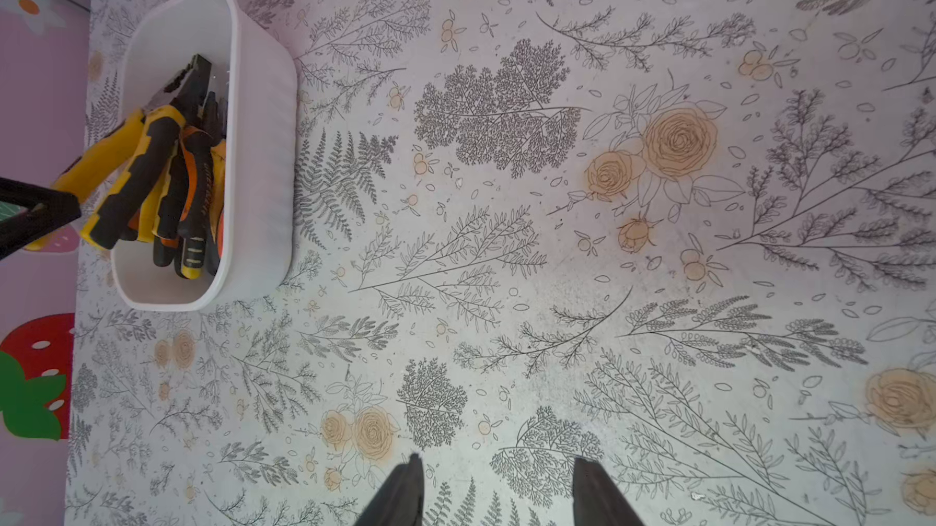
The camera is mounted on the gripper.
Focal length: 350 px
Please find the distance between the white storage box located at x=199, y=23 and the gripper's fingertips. ~17.3 inches.
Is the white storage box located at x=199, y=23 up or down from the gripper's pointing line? Up.
